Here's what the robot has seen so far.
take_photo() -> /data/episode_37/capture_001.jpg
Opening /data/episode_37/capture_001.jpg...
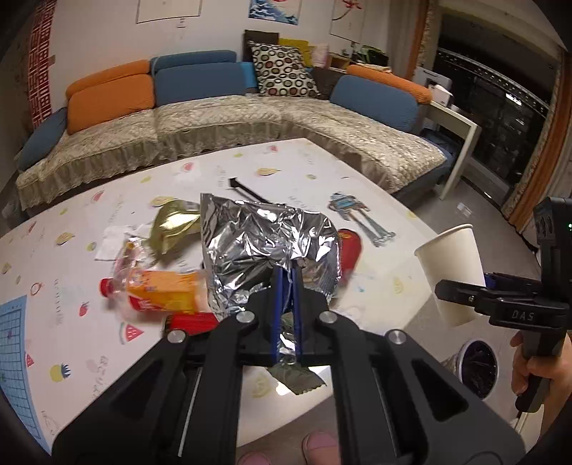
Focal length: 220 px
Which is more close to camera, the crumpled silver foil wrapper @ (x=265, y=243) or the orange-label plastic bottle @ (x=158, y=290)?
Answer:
the crumpled silver foil wrapper
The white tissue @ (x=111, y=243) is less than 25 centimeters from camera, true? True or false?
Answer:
false
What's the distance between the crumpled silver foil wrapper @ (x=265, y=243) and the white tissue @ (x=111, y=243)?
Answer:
39.7 centimeters
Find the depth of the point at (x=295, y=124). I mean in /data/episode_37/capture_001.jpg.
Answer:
120.8 centimeters
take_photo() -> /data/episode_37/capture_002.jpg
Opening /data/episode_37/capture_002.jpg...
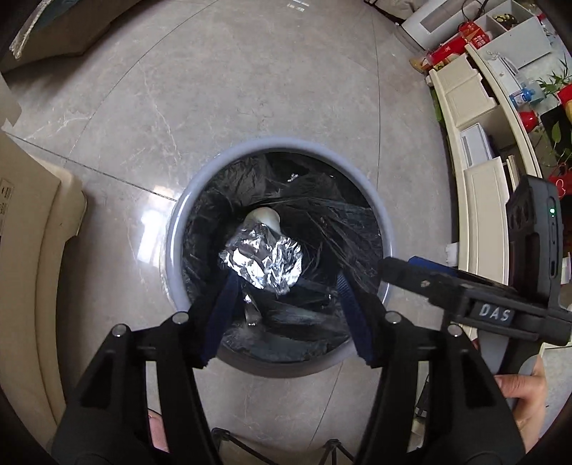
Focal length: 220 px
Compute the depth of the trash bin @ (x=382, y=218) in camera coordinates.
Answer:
24.3 centimeters
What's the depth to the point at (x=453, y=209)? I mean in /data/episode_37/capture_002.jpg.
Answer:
77.7 centimeters
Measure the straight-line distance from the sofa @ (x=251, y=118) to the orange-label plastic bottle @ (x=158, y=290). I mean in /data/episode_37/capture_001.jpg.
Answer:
116.7 centimeters
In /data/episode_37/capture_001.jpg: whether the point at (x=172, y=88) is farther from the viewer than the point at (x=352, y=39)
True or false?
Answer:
false
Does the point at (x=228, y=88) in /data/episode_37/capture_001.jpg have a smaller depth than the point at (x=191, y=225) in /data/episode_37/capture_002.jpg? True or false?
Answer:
false
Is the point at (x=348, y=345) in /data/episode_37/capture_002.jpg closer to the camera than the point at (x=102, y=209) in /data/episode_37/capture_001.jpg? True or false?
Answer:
true
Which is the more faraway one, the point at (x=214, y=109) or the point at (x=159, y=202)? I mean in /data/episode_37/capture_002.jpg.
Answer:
the point at (x=214, y=109)
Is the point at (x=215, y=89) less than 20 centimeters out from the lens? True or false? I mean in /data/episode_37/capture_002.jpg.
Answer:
false
